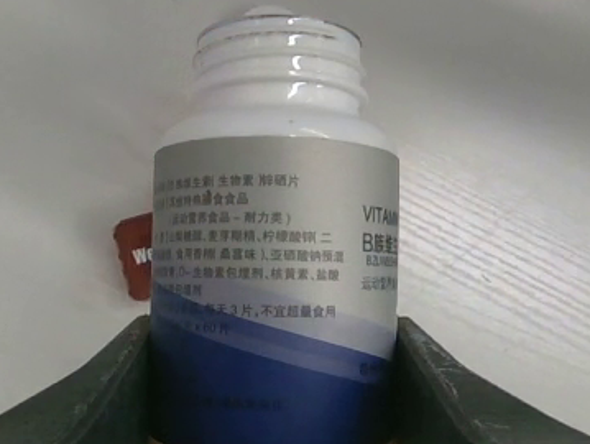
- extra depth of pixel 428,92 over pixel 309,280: 9.3 inches
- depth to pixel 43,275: 12.4 inches
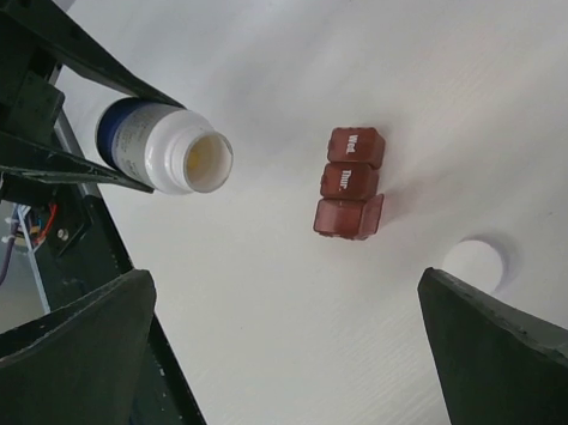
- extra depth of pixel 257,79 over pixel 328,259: 3.6 inches
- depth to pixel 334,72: 16.4 inches
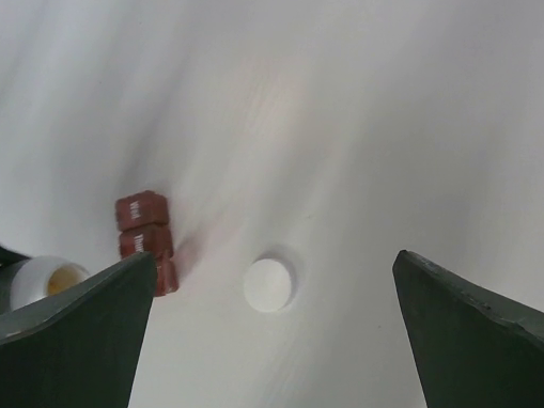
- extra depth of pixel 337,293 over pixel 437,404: 7.3 inches
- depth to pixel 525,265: 10.0 inches
